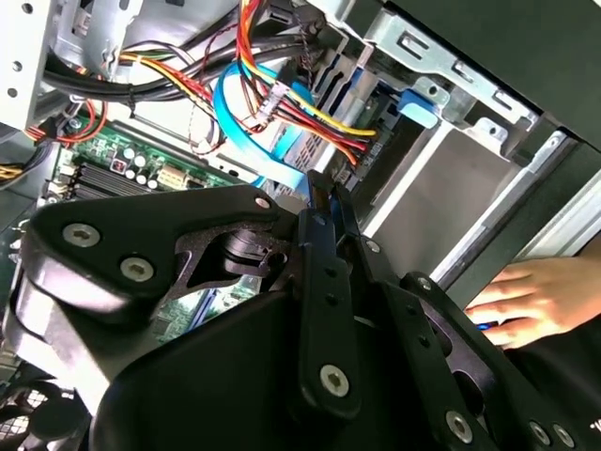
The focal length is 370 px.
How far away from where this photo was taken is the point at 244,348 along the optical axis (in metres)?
0.07

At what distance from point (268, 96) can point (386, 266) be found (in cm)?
7.9

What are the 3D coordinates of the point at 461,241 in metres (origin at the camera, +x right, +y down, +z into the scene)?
(0.081, 0.009, 0.186)

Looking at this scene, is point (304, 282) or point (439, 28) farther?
point (439, 28)

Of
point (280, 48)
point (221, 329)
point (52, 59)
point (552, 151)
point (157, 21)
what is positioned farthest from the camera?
point (157, 21)

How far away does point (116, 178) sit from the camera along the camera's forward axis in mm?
301

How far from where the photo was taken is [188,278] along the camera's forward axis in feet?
0.32

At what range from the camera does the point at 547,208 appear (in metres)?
0.17

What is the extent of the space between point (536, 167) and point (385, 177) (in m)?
0.07

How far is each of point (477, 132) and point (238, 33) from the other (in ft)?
0.37

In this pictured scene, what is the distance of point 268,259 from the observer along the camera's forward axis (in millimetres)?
116

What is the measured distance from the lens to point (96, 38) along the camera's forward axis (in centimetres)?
21.8

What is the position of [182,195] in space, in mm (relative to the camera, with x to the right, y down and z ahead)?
(-30, -7, 97)

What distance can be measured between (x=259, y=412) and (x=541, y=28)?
15.6 cm

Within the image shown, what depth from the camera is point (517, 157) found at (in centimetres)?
16.2

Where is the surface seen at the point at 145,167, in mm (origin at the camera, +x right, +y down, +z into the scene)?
(-126, -46, 303)

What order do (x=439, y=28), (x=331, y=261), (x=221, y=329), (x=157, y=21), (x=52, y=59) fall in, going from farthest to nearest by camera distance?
(x=157, y=21) > (x=52, y=59) > (x=439, y=28) > (x=331, y=261) > (x=221, y=329)

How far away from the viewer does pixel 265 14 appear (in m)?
0.21

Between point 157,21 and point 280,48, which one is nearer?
point 280,48

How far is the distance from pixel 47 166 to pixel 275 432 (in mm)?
327

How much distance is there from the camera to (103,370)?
62 millimetres

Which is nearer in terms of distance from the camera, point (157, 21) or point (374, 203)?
point (374, 203)

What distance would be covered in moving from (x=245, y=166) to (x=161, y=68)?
0.12m
